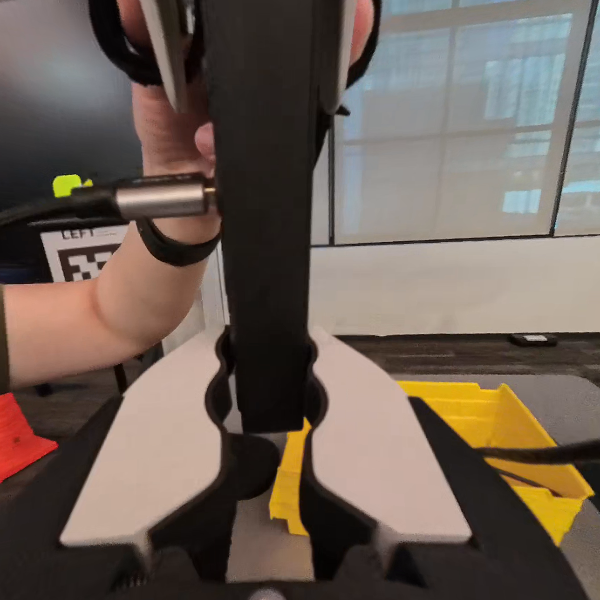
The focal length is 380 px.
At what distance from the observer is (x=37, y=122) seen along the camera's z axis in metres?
1.43

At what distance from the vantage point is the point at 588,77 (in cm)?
272.0

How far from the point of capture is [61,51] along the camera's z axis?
4.508 ft

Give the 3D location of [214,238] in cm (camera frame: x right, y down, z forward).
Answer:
(-5.8, -3.7, 25.6)

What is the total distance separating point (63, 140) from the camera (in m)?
1.44

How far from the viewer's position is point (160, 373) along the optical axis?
9.8 centimetres

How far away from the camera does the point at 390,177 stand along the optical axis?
9.535ft

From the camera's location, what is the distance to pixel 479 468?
0.07 meters

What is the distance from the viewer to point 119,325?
1.162 feet

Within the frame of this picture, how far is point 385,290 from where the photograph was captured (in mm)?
2983
